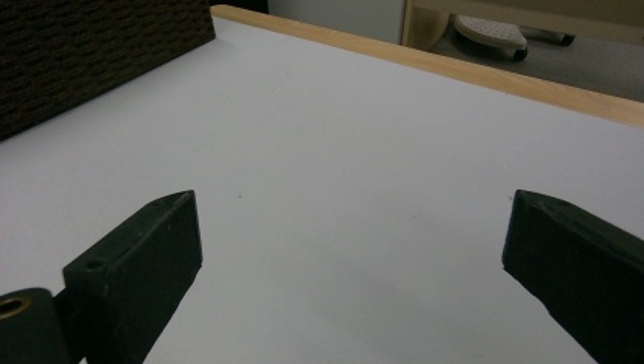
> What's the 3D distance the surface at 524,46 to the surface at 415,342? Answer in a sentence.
My estimate is 68.0 inches.
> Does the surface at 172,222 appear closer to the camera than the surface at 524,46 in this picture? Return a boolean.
true
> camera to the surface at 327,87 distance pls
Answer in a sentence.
The depth is 15.6 inches.
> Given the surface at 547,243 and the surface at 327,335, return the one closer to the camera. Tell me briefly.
The surface at 547,243.
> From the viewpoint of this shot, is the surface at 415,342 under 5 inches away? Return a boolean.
false
